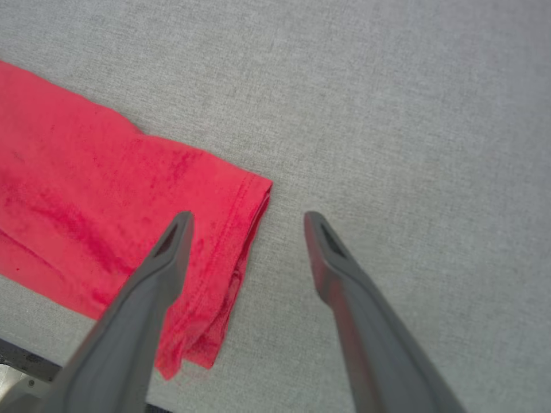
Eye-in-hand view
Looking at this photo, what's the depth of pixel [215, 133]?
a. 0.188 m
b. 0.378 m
a
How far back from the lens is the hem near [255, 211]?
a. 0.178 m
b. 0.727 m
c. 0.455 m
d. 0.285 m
a
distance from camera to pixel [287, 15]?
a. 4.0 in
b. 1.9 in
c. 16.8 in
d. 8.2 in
d
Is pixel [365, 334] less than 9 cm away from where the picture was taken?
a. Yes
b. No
a
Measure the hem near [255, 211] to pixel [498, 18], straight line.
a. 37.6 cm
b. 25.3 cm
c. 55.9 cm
b
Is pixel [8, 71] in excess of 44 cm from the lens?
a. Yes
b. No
b
